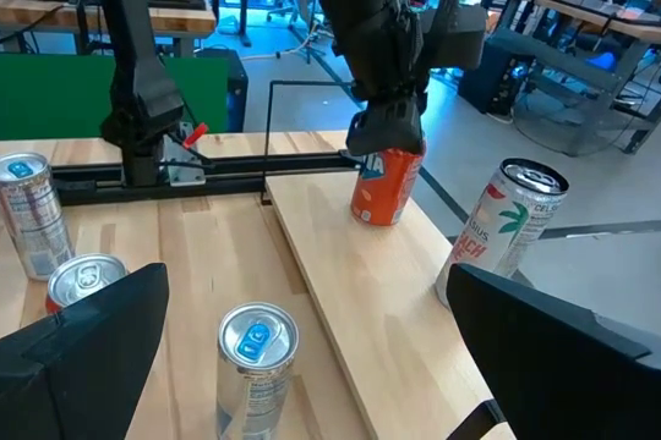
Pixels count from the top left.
Left/right offset of the orange can seen at (389,166) with respect to the end effector?
Looks like 11.3 cm right.
In the direction the gripper is pointing, how far off is the orange can seen at (389,166)?
34.6 cm or so.
